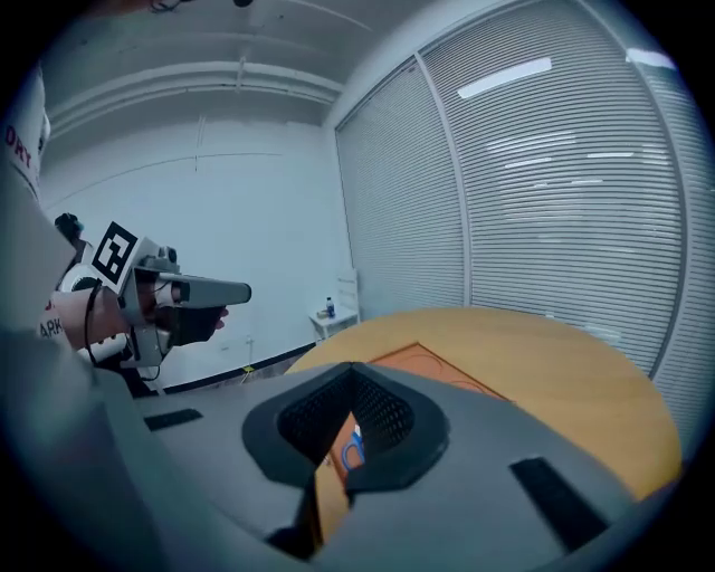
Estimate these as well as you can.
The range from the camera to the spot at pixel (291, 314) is 172 cm.
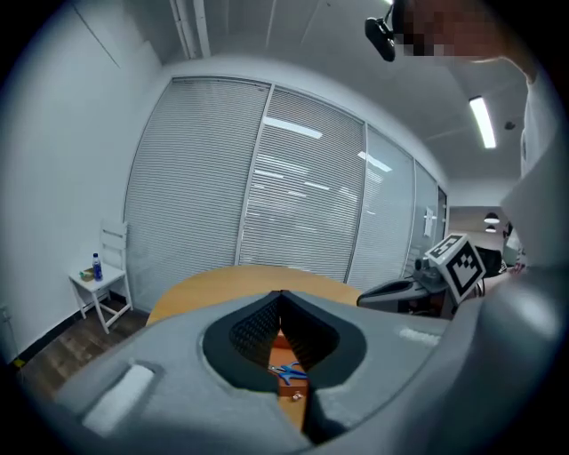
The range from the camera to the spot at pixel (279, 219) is 109 cm.
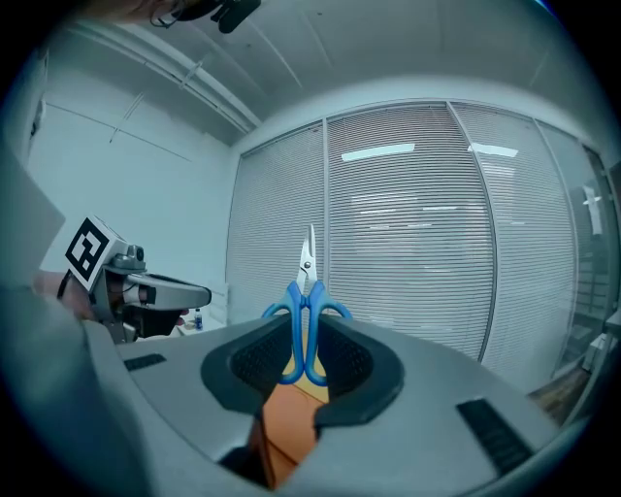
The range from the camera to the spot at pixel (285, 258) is 114 cm.
